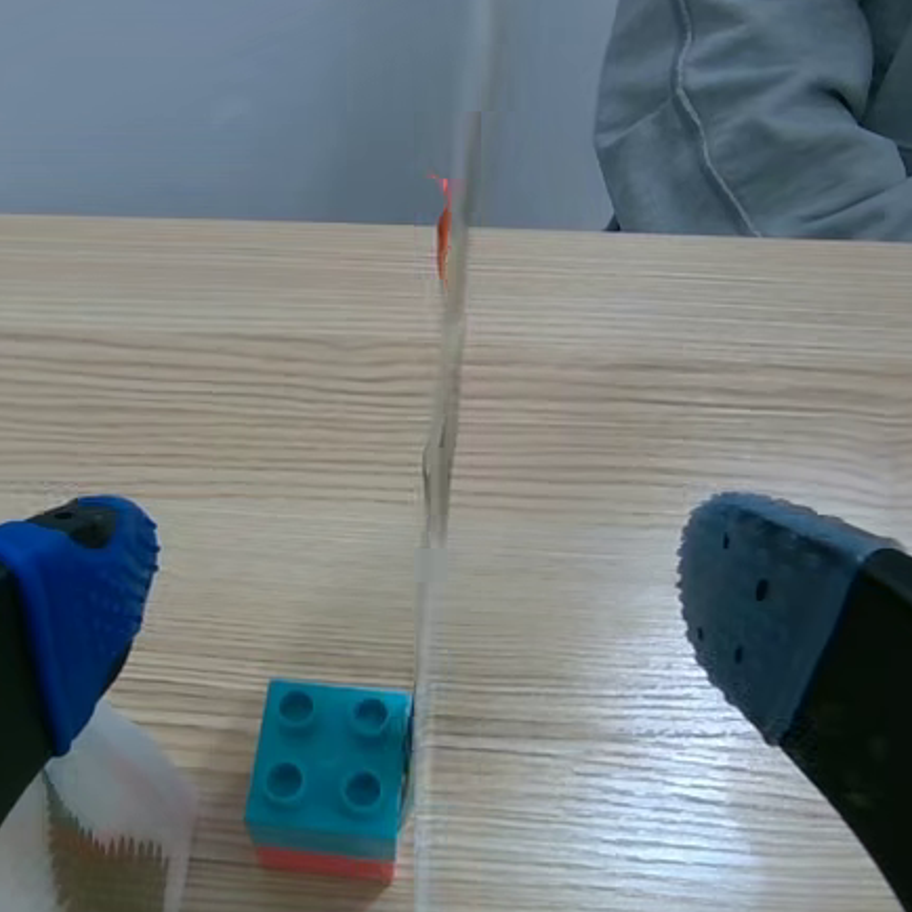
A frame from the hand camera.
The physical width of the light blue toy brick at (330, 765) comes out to 31 millimetres.
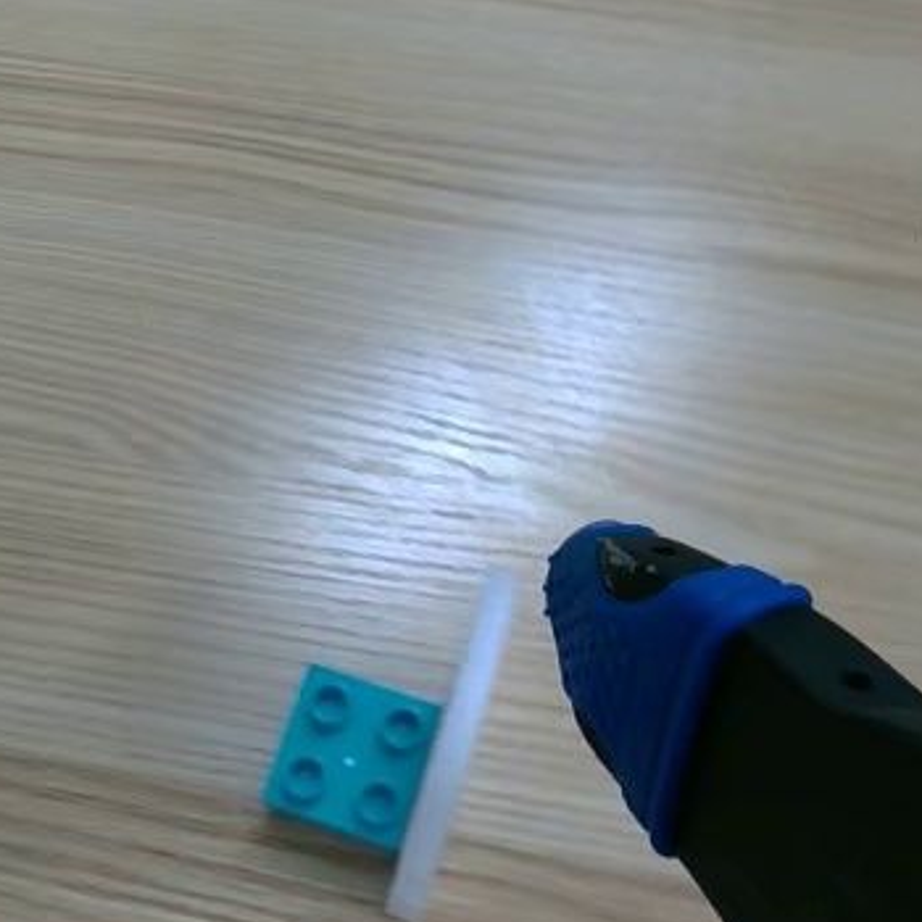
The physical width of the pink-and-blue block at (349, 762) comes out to 31 millimetres.
